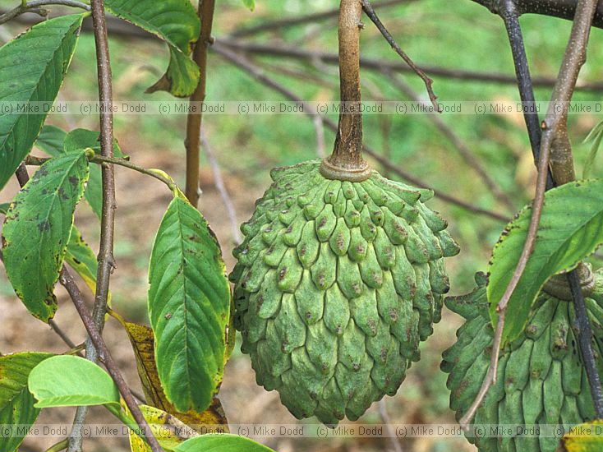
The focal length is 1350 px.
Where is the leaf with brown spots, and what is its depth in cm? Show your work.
Position in the image: (187, 306)
Edge pixels: (181, 193), (192, 408)
Apparent size = sqrt((192 - 181)**2 + (408 - 193)**2) = 215 px
True size ~ 10.5 cm
Depth = focal length * true size / apparent size = 1350 * 10.5 / 215 = 65.9 cm
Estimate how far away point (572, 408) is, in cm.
67.6
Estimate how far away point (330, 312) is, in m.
0.684
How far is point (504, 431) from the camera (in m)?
0.684
